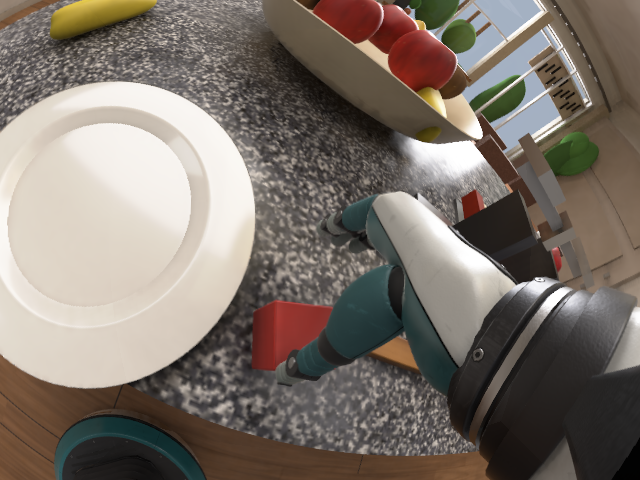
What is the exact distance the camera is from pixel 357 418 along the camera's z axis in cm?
22.5

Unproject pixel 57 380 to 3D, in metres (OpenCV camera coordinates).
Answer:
(-0.174, 0.093, 0.098)

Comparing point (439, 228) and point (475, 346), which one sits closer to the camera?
point (475, 346)

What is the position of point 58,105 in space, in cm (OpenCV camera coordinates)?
(-26.7, -13.8, 15.5)

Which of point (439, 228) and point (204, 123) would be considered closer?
point (439, 228)

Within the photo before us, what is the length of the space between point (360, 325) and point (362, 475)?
5.083 feet

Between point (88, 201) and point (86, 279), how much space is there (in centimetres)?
6.8

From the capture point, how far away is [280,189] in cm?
29.0

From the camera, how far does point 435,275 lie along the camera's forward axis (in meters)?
0.080

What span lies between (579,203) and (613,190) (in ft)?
1.715

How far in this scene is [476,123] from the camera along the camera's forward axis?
53.1 cm

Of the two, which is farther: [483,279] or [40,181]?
[40,181]

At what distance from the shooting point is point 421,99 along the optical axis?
0.304 meters

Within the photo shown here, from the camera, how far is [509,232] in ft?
0.892

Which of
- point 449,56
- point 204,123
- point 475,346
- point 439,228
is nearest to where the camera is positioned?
point 475,346

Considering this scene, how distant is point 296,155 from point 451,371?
30.7 cm

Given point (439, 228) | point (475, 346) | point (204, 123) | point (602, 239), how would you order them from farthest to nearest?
point (602, 239), point (204, 123), point (439, 228), point (475, 346)

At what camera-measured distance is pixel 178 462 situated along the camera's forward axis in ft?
1.770

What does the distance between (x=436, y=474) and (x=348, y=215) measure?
2.127 m

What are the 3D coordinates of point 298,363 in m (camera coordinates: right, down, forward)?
(-0.012, 0.067, 0.135)

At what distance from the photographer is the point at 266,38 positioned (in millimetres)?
429

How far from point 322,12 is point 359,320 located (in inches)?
20.70

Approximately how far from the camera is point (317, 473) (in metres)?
0.937
